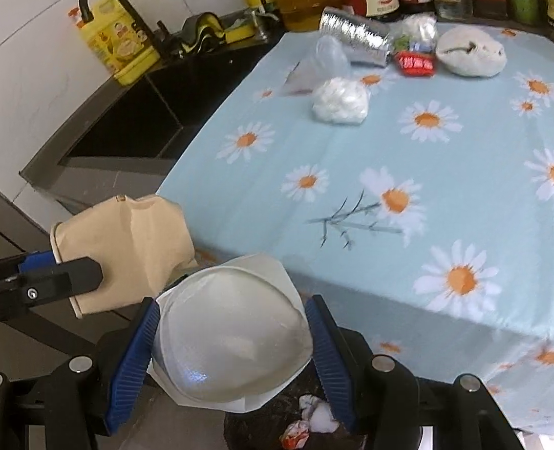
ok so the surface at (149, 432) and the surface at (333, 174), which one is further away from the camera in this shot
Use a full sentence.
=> Between the surface at (149, 432) and the surface at (333, 174), the more distant from the lens is the surface at (149, 432).
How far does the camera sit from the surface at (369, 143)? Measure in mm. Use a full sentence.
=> The surface at (369, 143) sits 260 mm from the camera.
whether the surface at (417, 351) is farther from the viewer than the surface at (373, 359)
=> Yes
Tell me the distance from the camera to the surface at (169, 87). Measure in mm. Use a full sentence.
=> The distance between the camera and the surface at (169, 87) comes out to 693 mm.
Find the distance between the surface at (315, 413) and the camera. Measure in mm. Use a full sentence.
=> The camera is separated from the surface at (315, 413) by 504 mm.
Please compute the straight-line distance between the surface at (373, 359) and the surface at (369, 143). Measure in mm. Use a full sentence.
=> The surface at (373, 359) and the surface at (369, 143) are 216 mm apart.
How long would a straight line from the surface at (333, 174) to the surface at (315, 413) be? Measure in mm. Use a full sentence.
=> The segment joining the surface at (333, 174) and the surface at (315, 413) has a length of 461 mm.
